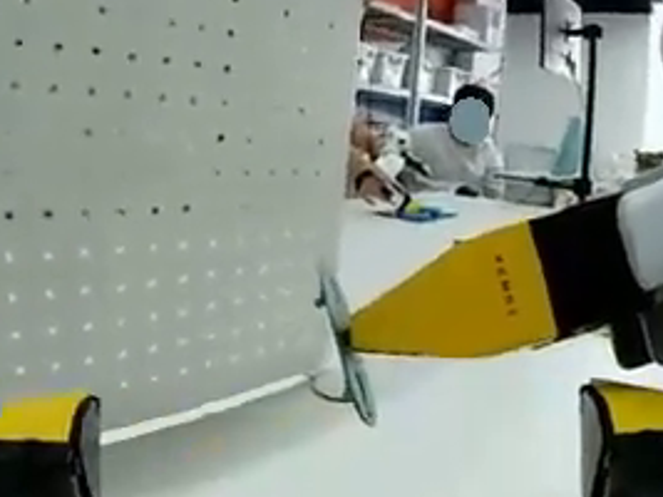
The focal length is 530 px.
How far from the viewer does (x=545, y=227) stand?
102mm

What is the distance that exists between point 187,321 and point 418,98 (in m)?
3.48

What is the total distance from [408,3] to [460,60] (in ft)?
2.50

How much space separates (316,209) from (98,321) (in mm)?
213

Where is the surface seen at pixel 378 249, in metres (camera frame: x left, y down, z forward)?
(-0.094, 0.003, 1.057)

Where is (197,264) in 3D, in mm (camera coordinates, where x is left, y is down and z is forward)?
(99, 14, 384)

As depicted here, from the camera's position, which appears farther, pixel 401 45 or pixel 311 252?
pixel 401 45

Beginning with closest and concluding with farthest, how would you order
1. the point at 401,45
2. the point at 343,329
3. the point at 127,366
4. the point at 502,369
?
the point at 343,329, the point at 127,366, the point at 502,369, the point at 401,45

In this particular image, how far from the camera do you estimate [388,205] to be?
158.1 centimetres

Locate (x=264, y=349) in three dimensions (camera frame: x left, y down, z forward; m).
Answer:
(0.058, 0.090, 0.457)

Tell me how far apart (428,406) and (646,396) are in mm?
392

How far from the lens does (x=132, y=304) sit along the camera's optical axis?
1.153ft

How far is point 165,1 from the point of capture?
30.8cm

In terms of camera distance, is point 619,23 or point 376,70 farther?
point 619,23

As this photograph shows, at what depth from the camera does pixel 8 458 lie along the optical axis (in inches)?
3.23

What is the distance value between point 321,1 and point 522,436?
16.27 inches

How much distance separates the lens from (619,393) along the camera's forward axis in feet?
0.33

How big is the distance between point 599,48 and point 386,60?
3.06m

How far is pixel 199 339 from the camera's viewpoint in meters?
0.40

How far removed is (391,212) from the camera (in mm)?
1483

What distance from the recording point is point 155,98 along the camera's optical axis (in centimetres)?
32.4

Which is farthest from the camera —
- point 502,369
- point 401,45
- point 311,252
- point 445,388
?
point 401,45
